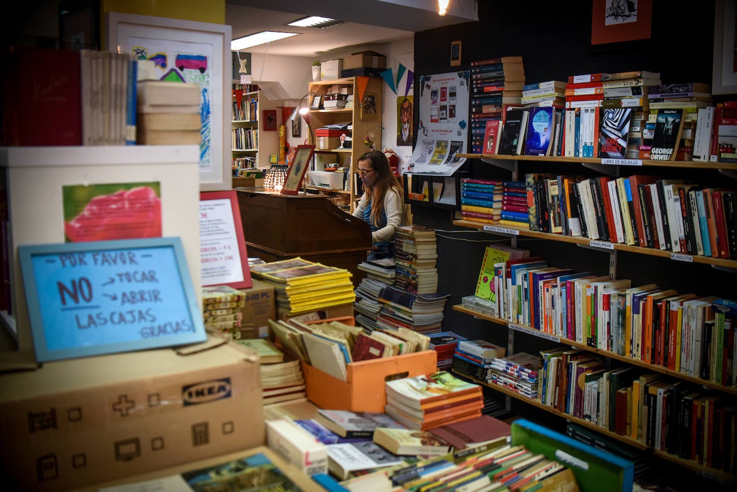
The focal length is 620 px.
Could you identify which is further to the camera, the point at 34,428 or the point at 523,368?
the point at 523,368

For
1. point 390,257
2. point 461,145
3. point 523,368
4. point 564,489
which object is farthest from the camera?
point 390,257

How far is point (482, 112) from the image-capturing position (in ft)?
12.9

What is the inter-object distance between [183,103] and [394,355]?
1.03 meters

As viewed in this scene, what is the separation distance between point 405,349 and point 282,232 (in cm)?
215

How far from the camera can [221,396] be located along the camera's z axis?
1493 millimetres

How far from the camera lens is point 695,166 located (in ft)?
8.63

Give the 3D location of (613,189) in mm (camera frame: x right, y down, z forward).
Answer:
(1206, -280, 3033)

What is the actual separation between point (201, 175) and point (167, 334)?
3.54ft

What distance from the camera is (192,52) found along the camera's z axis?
2.42 metres

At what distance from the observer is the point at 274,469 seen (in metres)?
1.44

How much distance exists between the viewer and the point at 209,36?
8.05ft

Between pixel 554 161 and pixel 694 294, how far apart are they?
108 centimetres

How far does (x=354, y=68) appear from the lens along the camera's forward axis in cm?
661

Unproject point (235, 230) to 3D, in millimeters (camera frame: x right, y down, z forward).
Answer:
(-533, -62, 2475)

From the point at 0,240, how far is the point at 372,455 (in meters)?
1.20

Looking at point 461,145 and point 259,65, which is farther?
point 259,65

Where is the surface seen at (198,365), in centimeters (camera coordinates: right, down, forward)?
(-41, 29, 147)

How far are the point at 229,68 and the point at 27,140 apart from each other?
113cm

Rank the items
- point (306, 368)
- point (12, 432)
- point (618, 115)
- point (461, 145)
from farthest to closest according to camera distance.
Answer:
point (461, 145) > point (618, 115) > point (306, 368) > point (12, 432)

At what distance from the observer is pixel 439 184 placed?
4.61 meters

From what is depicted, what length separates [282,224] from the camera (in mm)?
4082

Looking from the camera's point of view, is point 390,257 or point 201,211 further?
point 390,257
